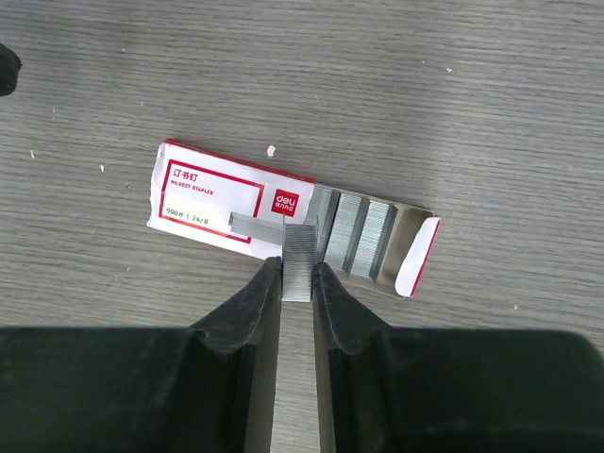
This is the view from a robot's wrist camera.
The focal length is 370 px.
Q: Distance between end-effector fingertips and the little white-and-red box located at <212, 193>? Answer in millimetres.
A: 48 millimeters
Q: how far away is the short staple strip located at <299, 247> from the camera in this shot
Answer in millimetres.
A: 139 millimeters
